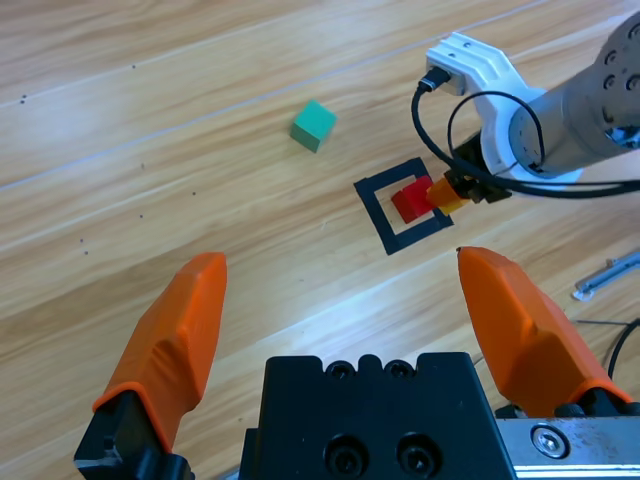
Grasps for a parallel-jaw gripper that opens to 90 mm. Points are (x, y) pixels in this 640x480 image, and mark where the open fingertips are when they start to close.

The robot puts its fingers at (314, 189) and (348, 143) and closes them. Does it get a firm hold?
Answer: No

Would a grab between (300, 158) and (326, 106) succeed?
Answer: Yes

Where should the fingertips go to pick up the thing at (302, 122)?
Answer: [[292, 118], [333, 145]]

